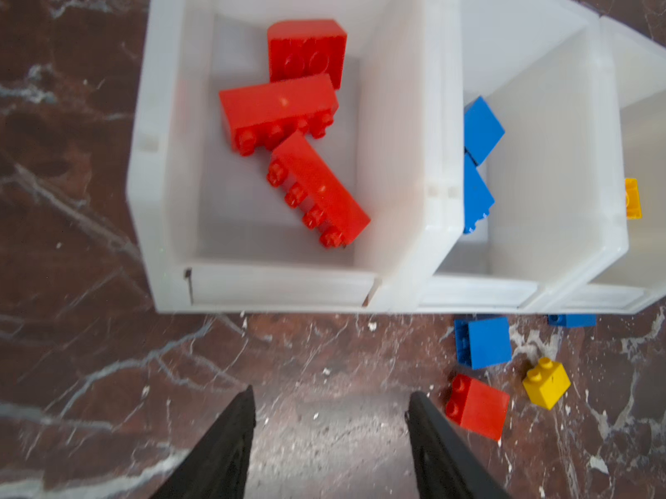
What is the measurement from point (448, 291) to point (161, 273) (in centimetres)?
15.0

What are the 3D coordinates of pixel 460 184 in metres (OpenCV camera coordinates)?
(0.058, -0.028, 0.129)

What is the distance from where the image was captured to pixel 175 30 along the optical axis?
0.097m

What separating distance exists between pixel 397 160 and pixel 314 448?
17.0 centimetres

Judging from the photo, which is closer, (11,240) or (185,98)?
(185,98)

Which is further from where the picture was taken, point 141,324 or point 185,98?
point 141,324

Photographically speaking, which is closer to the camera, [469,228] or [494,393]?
[469,228]

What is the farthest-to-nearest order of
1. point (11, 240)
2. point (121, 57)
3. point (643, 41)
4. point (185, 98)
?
1. point (643, 41)
2. point (121, 57)
3. point (11, 240)
4. point (185, 98)

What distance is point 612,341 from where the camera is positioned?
280mm

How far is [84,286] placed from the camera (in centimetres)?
14.6

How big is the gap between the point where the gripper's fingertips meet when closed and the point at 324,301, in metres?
0.062

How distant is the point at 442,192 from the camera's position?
0.416 feet

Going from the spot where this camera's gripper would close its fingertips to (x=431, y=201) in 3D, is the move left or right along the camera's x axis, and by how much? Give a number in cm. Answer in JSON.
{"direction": "right", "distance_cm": 4.5}

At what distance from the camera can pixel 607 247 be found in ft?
0.538

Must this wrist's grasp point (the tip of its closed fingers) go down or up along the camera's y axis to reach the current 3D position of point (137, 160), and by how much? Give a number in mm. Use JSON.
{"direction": "up", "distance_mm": 77}

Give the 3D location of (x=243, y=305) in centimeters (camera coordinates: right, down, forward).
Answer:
(-4.4, 2.6, 14.0)

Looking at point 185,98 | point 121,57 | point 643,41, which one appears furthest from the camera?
point 643,41

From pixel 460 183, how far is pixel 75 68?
0.212 m

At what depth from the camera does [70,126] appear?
5.89 inches

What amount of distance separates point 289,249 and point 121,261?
9.2 cm

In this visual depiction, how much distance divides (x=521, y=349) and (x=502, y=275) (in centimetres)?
7.0

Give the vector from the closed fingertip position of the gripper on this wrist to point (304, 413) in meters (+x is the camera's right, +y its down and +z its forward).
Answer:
(-0.017, 0.046, 0.083)

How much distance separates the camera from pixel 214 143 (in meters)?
0.170

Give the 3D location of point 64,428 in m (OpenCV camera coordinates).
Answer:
(-0.134, 0.083, 0.139)

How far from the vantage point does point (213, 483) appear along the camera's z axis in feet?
0.212

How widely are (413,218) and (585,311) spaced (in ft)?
0.629

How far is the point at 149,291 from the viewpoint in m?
0.156
